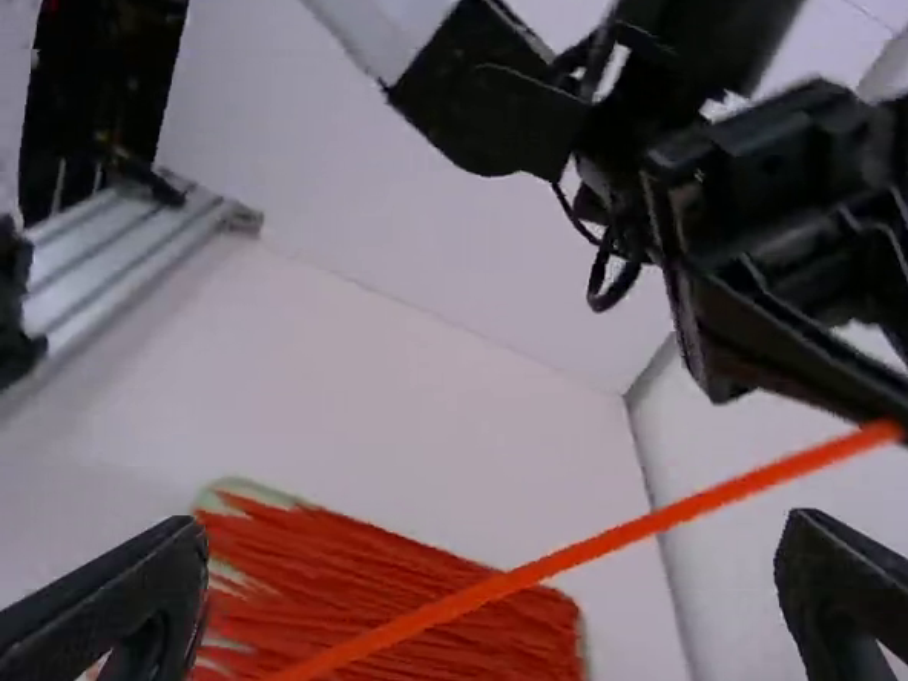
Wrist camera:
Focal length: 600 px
whats the distance gripper tips -> the thin strip
Roughly is fine. Say it as you would aloud.
one hundred eleven millimetres
